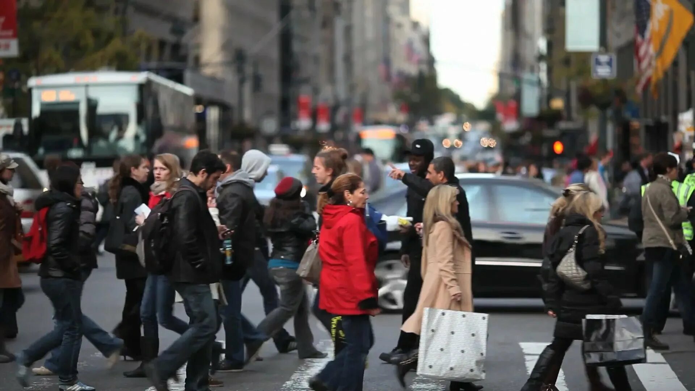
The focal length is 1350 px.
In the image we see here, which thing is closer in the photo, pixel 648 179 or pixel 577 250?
pixel 577 250

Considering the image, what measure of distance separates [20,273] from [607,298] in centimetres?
1318

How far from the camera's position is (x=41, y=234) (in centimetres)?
943

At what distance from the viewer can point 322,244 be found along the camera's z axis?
8352 mm

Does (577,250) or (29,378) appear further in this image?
(29,378)

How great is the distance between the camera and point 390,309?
47.6ft

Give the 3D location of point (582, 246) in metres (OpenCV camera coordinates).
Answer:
(1.46, 0.31, 8.40)

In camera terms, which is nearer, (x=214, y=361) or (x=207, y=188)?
(x=207, y=188)

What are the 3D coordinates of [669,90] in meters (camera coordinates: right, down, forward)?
(9.13, -2.98, 38.31)

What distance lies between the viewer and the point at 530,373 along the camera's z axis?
34.6 feet

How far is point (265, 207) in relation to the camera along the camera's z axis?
13.4 m

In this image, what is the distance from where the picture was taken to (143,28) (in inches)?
2726

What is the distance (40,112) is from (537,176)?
10838 mm

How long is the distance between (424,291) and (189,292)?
64.9 inches

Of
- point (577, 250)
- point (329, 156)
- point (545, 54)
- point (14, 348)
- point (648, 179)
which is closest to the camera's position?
point (577, 250)

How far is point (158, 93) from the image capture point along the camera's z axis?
103ft

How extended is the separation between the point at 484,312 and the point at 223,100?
131 feet

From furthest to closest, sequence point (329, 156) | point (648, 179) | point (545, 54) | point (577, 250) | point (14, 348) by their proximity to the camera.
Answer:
1. point (545, 54)
2. point (648, 179)
3. point (14, 348)
4. point (329, 156)
5. point (577, 250)

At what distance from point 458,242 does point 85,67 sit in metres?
33.1

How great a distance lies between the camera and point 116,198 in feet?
35.7

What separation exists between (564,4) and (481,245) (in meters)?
45.8

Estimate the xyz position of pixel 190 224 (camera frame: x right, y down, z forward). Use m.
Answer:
(-0.99, 0.18, 8.51)

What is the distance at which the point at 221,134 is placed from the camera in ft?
171
